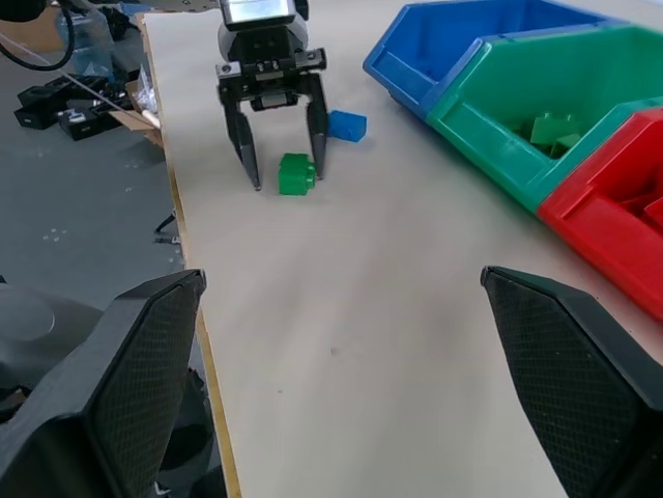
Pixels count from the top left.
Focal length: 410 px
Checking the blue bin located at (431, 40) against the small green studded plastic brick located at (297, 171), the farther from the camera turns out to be the blue bin.
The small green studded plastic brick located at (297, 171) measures 25 mm across.
